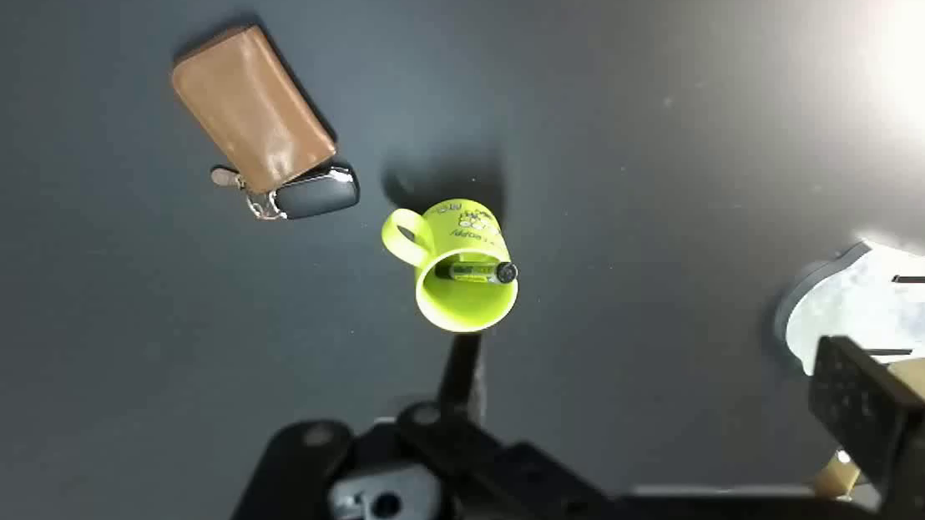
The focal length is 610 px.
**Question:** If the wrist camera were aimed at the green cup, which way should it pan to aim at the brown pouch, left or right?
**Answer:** left

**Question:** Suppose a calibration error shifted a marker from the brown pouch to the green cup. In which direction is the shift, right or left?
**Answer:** right

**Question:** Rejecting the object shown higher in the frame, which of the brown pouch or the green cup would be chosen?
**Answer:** the green cup

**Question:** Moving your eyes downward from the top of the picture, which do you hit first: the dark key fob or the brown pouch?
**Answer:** the brown pouch

